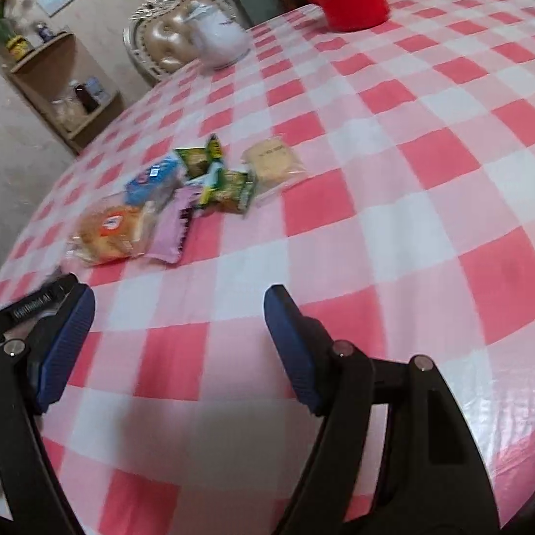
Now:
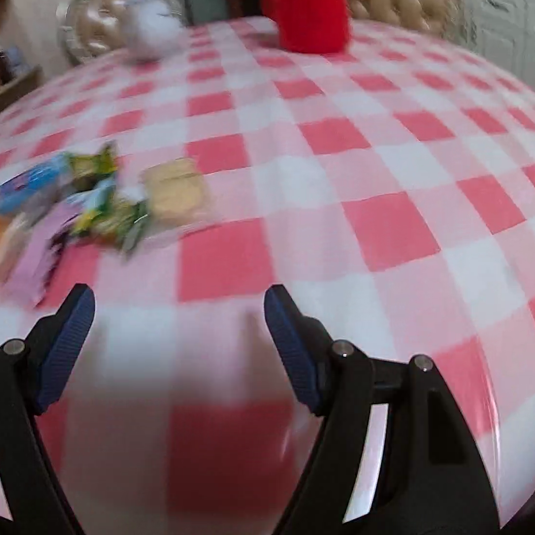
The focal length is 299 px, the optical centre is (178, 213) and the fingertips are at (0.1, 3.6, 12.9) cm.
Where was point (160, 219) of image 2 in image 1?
[264, 182]
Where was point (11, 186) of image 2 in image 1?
[135, 184]
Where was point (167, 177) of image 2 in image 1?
[263, 152]
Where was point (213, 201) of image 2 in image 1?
[302, 163]
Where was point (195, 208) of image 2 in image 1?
[289, 169]
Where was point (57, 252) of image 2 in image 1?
[185, 224]
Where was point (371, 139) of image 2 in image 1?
[417, 92]
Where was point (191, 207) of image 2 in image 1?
[285, 169]
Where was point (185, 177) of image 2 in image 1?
[277, 149]
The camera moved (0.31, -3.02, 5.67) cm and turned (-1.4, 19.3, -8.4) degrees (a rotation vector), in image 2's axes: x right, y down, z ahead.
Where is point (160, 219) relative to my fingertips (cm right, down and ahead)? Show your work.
Same point in image 1: (264, 182)
Lens distortion: small
Corrected for the turn = (264, 182) rotated by (1.4, -19.3, 8.4) degrees = (165, 181)
Parallax in y = 181 - 219 = -38 px
Pixels from centre = 181 - 213 = -32 px
Depth = (focal length * move down - pixels from centre * move ahead) / parallax = (299 * (-3.02) - (-32) * 5.67) / (-38) = (-902.98 - (-181.44)) / (-38) = -721.54 / (-38) = 19.0 cm
Right of the camera = (x - centre x) * depth / focal length = (160 - 178) * 19.0 / 299 = -1.1 cm
Down from the camera = (y - centre y) * depth / focal length = (219 - 213) * 19.0 / 299 = 0.4 cm
From the fingertips = (right, down, depth) - fingertips = (-1.1, 0.4, 19.0) - (0.1, 3.6, 12.9) = (-1.2, -3.2, 6.1) cm
Between the fingers? no
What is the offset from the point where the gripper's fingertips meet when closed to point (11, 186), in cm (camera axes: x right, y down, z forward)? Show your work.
Same point in image 1: (135, 184)
Lens distortion: too large to triangulate
Depth by eye ≈ 22.1 cm
Right of the camera ≈ -14.0 cm
Down from the camera ≈ -2.2 cm
From the fingertips = (right, down, depth) - fingertips = (-14.0, -2.2, 22.1) - (0.1, 3.6, 12.9) = (-14.1, -5.8, 9.2) cm
Between the fingers? no
